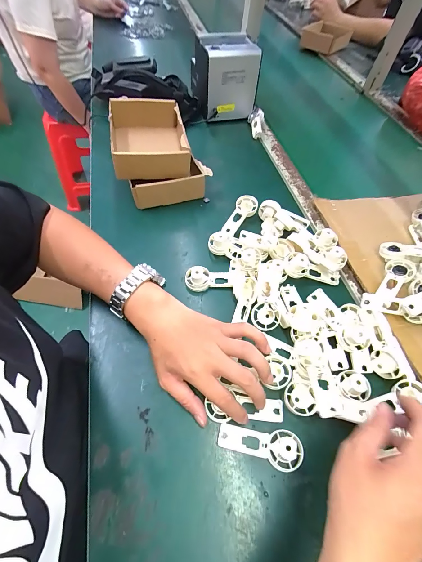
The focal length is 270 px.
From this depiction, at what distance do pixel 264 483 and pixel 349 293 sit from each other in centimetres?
29.6

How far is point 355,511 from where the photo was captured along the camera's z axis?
0.20 m

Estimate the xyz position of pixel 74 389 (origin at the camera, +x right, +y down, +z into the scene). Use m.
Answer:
(-0.213, 0.170, 0.424)

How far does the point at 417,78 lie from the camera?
0.81 meters

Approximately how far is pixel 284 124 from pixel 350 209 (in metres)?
0.44

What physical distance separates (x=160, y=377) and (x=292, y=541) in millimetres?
209

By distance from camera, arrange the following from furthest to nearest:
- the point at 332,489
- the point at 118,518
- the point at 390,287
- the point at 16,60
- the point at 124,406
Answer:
the point at 16,60
the point at 390,287
the point at 124,406
the point at 118,518
the point at 332,489

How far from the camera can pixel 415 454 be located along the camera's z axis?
20.9 centimetres

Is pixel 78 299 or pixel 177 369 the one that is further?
pixel 78 299

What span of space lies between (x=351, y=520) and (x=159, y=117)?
654mm

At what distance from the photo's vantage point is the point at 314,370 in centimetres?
33.2

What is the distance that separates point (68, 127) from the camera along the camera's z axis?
1169mm

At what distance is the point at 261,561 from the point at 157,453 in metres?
0.14

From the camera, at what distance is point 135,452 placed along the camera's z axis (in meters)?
0.31

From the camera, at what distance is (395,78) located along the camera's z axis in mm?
1013

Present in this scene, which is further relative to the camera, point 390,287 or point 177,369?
point 390,287

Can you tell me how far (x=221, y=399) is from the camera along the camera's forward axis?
0.29 meters

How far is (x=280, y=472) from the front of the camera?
298 mm

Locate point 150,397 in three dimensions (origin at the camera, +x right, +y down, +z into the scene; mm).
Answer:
(-75, 145, 337)

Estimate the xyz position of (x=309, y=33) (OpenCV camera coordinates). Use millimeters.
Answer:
(386, -966, 1058)

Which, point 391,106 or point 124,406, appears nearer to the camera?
point 124,406

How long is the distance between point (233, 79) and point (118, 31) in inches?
30.18

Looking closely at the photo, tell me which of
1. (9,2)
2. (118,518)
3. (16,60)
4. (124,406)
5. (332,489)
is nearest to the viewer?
(332,489)
